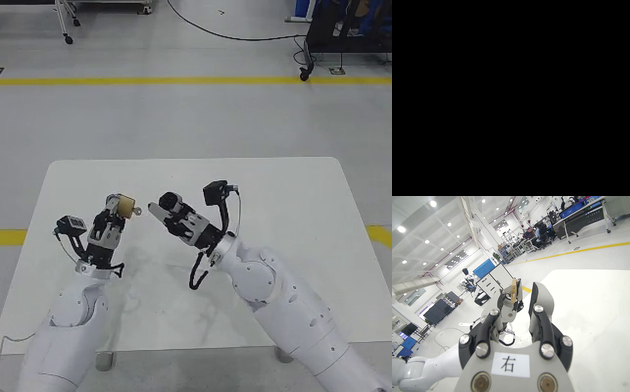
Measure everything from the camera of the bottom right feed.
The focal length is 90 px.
Input: Tell me how far into the scene point (432, 356) sits, measured from the camera. Roughly is fine.
Output: 96 inches
Input: Say the depth of the brass lock at (514, 291). Roughly is fine.
Output: 7 inches
Input: Find how much deeper point (476, 288) is than point (558, 326) in this image. Roughly is fine.
Output: 112 inches
Input: Is point (510, 319) more remote from the camera than point (452, 359)? Yes or no?
Output: no
